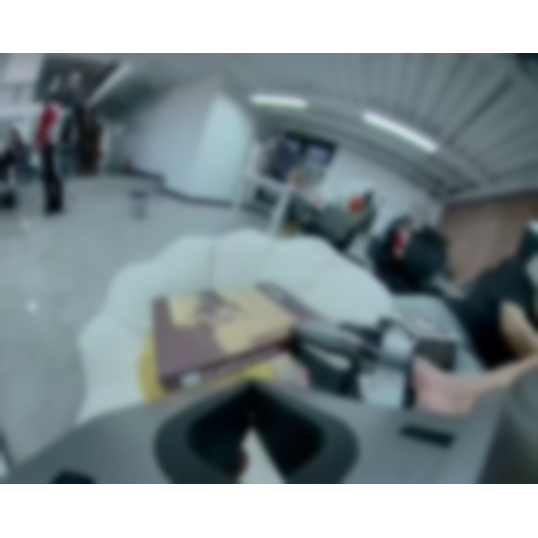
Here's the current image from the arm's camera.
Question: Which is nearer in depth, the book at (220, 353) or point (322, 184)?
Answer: The book at (220, 353).

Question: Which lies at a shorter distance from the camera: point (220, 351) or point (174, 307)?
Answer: Point (220, 351).

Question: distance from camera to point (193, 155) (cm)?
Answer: ~304.2 centimetres.

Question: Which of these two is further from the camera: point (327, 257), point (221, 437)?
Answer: Point (327, 257).

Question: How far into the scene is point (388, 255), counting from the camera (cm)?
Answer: ~244.0 centimetres.

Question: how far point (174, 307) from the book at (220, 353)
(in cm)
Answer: ~10.4 centimetres.

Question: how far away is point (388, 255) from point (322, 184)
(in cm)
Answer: ~283.8 centimetres.

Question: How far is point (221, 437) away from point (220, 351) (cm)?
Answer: ~9.6 centimetres.

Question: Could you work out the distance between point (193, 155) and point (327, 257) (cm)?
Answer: ~387.6 centimetres.

